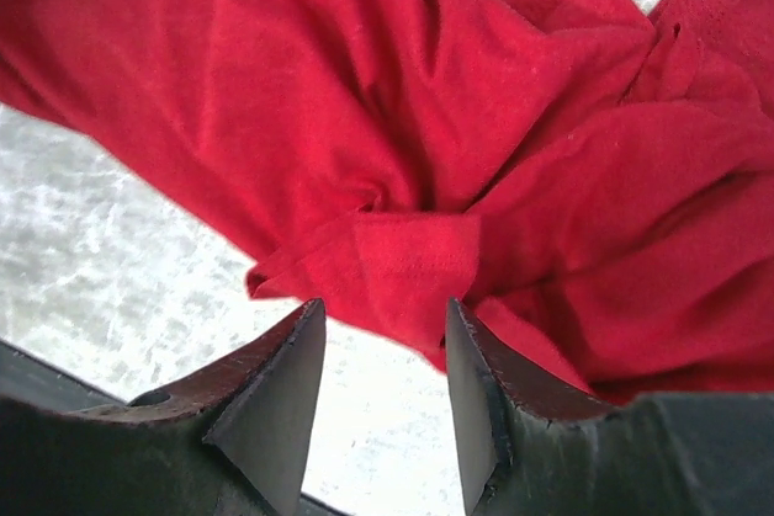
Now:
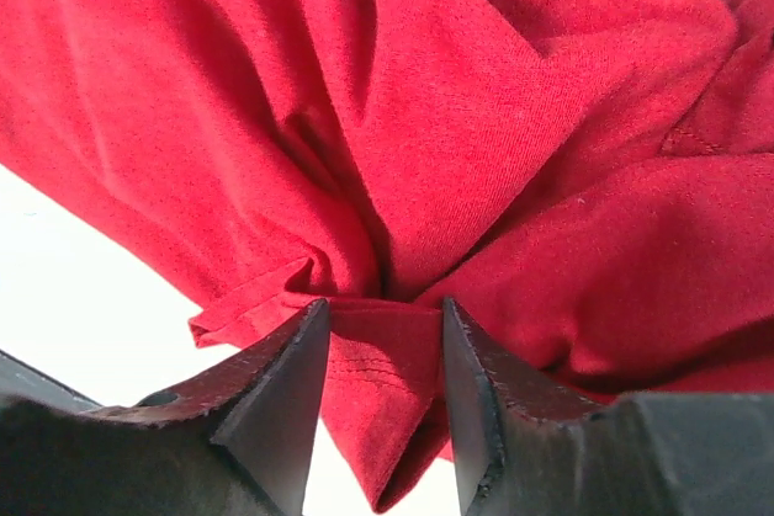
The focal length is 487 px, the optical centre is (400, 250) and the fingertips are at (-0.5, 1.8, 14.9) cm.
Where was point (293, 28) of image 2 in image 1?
[379, 27]
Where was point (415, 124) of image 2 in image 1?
[465, 80]
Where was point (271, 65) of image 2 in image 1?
[362, 50]
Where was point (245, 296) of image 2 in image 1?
[303, 245]
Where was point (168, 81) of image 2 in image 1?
[282, 61]
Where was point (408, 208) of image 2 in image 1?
[454, 142]
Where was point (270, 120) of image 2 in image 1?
[356, 89]
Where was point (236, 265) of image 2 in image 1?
[296, 222]
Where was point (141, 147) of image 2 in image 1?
[242, 116]
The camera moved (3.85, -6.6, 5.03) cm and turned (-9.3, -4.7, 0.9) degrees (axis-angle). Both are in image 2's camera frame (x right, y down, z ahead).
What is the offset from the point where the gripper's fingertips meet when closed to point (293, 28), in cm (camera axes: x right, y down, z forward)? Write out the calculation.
In image 1: (379, 27)
Lens distortion: small
Corrected for the turn = (379, 27) rotated by (9.3, 4.7, -0.9) degrees = (414, -77)
Shift in x = 414 - 293 = 121 px
Pixels from centre = 414 - 400 = 14 px
Depth = (focal length · move right - pixels from centre · move ahead) / shift = (487 · 3.85 - 14 · 5.03) / 121 = (1874.95 - 70.42) / 121 = 1804.53 / 121 = 14.9 cm
Right of the camera = (x - centre x) · depth / focal length = (293 - 400) · 14.9 / 487 = -3.3 cm
Down from the camera = (y - centre y) · depth / focal length = (28 - 250) · 14.9 / 487 = -6.8 cm
From the fingertips = (right, down, depth) - fingertips = (-3.3, -6.8, 14.9) - (-0.5, 1.8, 14.9) = (-2.8, -8.6, 0.0) cm
Between the fingers? no
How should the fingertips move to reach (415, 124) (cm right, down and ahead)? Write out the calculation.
In image 1: (465, 80)
Lens distortion: small
Corrected for the turn = (465, 80) rotated by (9.3, 4.7, -0.9) degrees = (509, -20)
Shift in y = -20 - 124 = -144 px
Pixels from centre = -20 - 250 = -270 px
Depth = (focal length · move down - pixels from centre · move ahead) / shift = (487 · (-6.6) - (-270) · 5.03) / (-144) = (-3214.2 - (-1358.1)) / (-144) = -1856.1 / (-144) = 12.9 cm
Right of the camera = (x - centre x) · depth / focal length = (415 - 400) · 12.9 / 487 = 0.4 cm
Down from the camera = (y - centre y) · depth / focal length = (124 - 250) · 12.9 / 487 = -3.3 cm
From the fingertips = (right, down, depth) - fingertips = (0.4, -3.3, 12.9) - (-0.5, 1.8, 14.9) = (0.9, -5.1, -2.0) cm
Between the fingers? no
